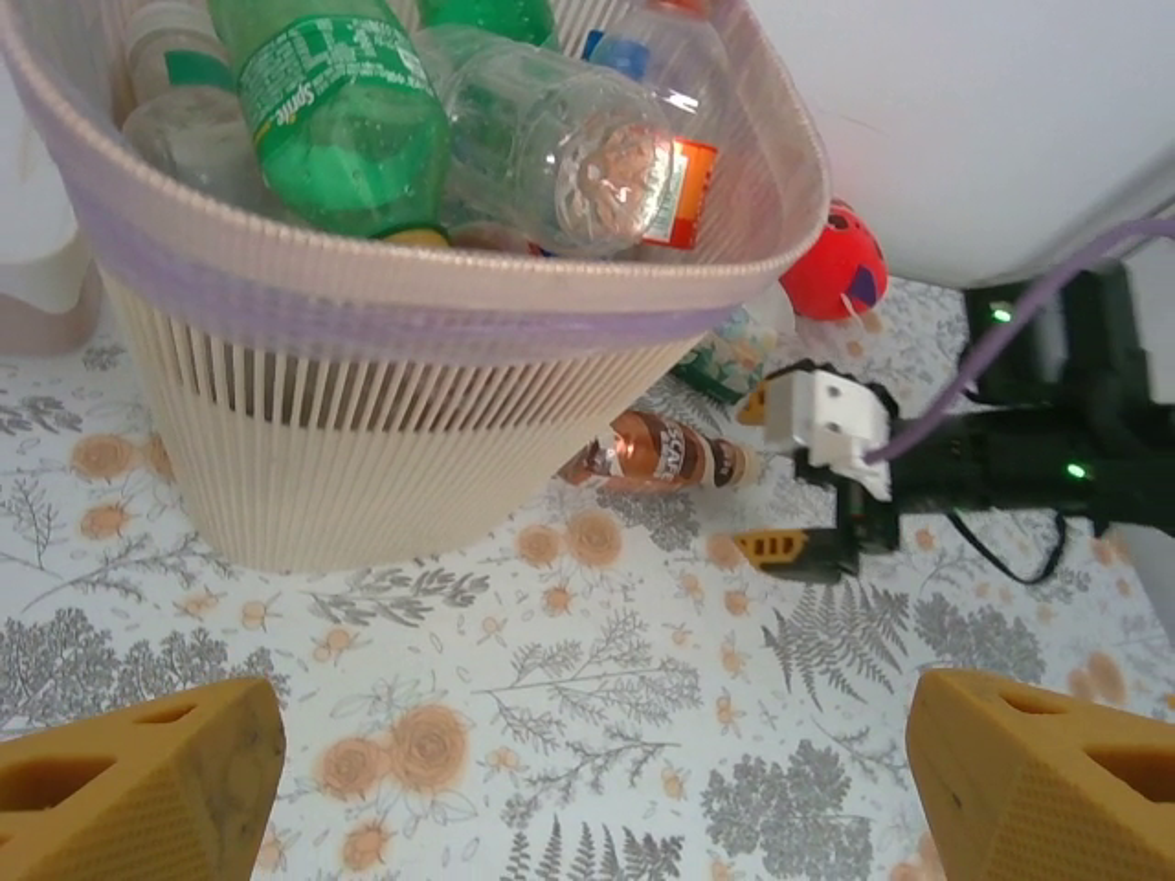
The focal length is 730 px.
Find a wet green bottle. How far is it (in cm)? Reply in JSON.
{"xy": [349, 123], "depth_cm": 21.9}
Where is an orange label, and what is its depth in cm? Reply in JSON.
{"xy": [674, 228], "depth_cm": 29.2}
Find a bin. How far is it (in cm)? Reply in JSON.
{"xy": [360, 402], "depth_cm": 23.3}
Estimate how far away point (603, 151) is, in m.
0.236
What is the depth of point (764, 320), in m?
0.571
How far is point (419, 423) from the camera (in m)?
0.253
